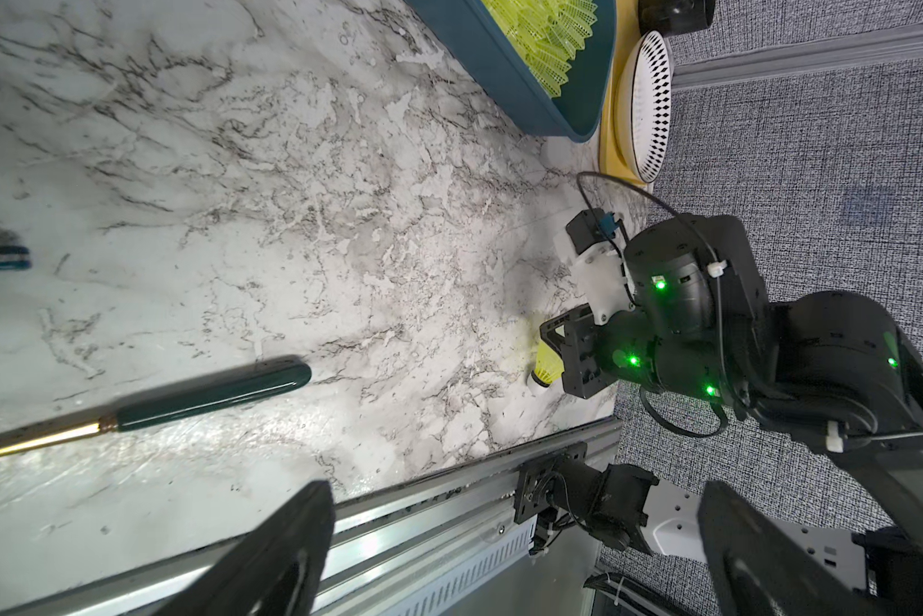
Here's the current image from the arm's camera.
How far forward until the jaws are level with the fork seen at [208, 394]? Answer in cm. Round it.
The approach-axis offset between the TCP and the fork seen at [208, 394] is 8 cm.
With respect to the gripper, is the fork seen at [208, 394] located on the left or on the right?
The lateral correction needed for the fork seen at [208, 394] is to the left.
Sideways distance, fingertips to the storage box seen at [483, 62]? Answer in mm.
To line the gripper up with the storage box seen at [483, 62], it needs to move 18 mm left.
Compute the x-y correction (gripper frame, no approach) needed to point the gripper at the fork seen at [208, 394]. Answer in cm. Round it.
Aligning the claw with the fork seen at [208, 394] in the end effector's frame takes 15 cm left and 4 cm down.
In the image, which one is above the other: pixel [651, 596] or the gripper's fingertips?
The gripper's fingertips appear above pixel [651, 596] in the image.
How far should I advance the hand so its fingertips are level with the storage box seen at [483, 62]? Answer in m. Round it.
For the fingertips to be even with the storage box seen at [483, 62], the arm must advance 0.26 m.
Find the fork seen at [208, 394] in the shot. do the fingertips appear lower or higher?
The fingertips are lower in the shot.
